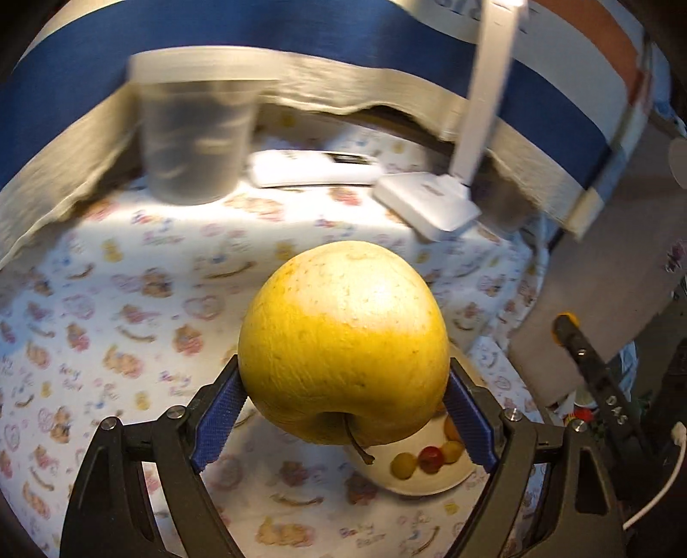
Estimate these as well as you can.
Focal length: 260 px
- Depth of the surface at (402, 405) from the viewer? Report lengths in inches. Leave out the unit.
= 3.0
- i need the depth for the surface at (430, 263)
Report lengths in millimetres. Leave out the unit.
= 259
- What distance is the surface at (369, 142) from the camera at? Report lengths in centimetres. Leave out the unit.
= 25.9
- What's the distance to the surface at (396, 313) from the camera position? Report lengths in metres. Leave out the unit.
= 0.078
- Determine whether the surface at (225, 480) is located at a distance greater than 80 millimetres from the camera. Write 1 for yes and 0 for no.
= 1
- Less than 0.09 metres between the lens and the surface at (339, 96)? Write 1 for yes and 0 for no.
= 0
